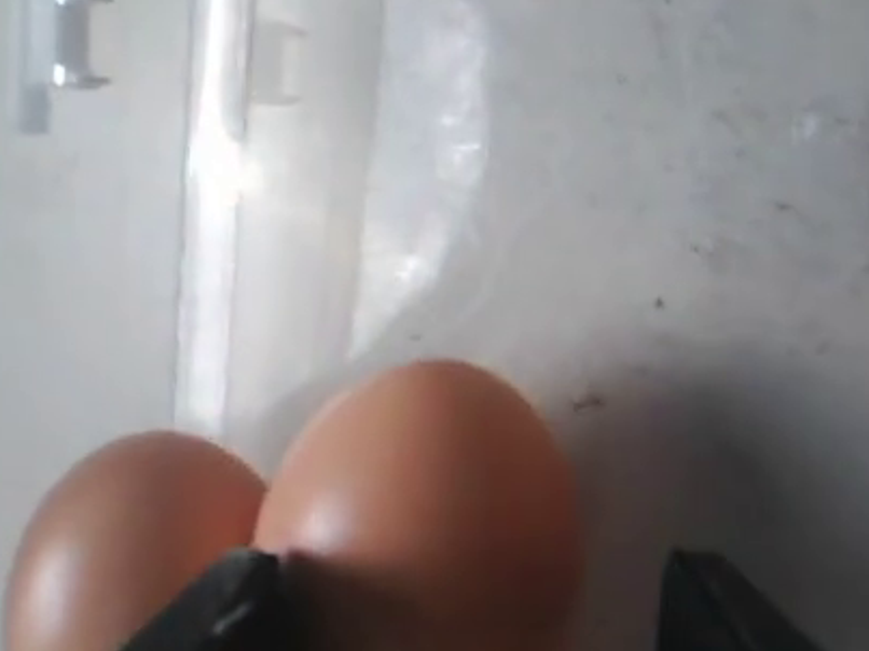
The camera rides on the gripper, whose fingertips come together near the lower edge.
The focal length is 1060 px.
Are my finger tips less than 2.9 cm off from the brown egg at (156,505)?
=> no
